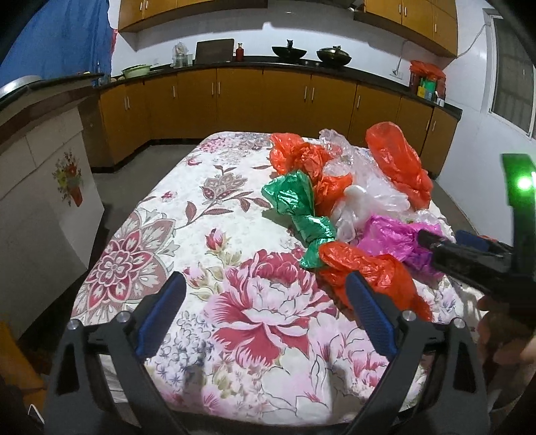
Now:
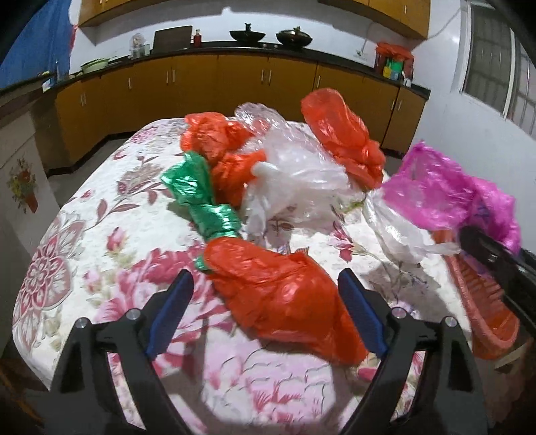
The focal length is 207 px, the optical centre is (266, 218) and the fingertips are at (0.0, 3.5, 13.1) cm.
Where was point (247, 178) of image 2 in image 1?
[338, 196]
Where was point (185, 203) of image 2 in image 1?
[286, 213]
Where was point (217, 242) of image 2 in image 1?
[330, 245]
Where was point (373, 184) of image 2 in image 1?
[422, 205]
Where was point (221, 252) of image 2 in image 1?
[337, 252]
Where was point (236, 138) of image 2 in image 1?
[322, 161]
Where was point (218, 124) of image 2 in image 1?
[316, 149]
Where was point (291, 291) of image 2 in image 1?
[388, 279]
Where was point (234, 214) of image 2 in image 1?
[332, 225]
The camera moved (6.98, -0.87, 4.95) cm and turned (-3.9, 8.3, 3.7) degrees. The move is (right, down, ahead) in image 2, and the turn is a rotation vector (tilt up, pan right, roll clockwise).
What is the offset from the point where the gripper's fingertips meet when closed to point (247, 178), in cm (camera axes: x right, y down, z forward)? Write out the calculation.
Same point in image 1: (338, 196)
Lens distortion: too large to triangulate
Depth by eye: about 19.1 cm
Right of the camera = (x - centre x) * depth / focal length = (247 - 266) * 19.1 / 207 = -1.8 cm
Down from the camera = (y - centre y) * depth / focal length = (178 - 218) * 19.1 / 207 = -3.7 cm
Offset = (right, down, depth) - fingertips = (-1.8, -3.7, 19.1) - (0.0, 3.5, 13.1) = (-1.8, -7.2, 6.0) cm
Between the fingers? no
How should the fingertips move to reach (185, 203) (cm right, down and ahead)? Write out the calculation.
Same point in image 1: (286, 213)
Lens distortion: too large to triangulate
Depth by eye: about 19.7 cm
Right of the camera: about -8.3 cm
Down from the camera: about -1.6 cm
Offset = (right, down, depth) - fingertips = (-8.3, -1.6, 19.7) - (0.0, 3.5, 13.1) = (-8.3, -5.1, 6.6) cm
Between the fingers? no
